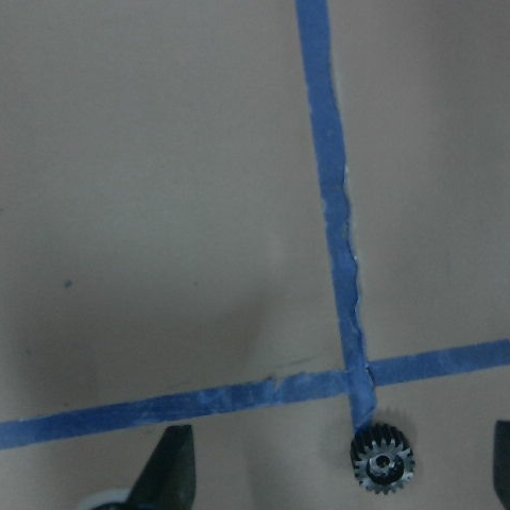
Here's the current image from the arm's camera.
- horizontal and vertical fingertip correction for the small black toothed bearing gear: right 2 cm; down 2 cm
